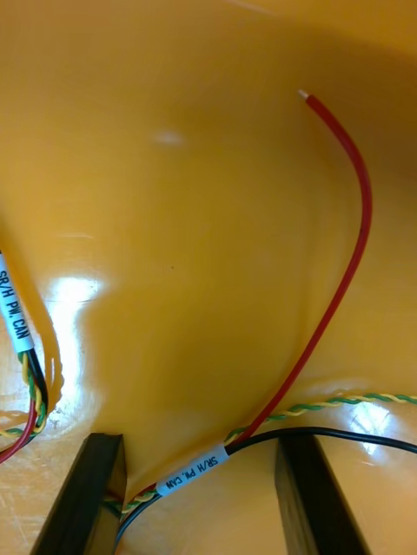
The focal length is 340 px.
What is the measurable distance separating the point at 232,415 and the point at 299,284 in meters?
0.042

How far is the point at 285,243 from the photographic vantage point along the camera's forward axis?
0.083 m

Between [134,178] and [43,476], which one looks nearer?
[134,178]

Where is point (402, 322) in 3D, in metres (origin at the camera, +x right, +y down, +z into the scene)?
(0.053, 0.012, 0.090)

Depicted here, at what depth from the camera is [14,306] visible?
80mm

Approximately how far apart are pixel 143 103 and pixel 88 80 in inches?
0.49

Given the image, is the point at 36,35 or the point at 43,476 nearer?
the point at 36,35

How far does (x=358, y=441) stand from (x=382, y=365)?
2.6cm

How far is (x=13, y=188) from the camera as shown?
0.078 metres

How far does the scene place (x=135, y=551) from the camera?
113 mm

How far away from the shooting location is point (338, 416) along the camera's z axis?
0.323 feet

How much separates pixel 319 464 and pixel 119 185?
84mm

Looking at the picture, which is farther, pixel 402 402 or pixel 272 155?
pixel 402 402

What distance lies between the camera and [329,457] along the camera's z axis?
0.337 feet

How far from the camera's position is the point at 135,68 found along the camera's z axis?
71mm

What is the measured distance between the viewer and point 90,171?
0.077 meters

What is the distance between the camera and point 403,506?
110 mm

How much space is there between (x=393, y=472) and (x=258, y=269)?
8.0 centimetres

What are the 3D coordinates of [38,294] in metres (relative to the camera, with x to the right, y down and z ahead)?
(-0.041, 0.004, 0.086)

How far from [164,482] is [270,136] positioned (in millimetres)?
101

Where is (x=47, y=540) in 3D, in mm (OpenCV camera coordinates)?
(-31, 54, 69)
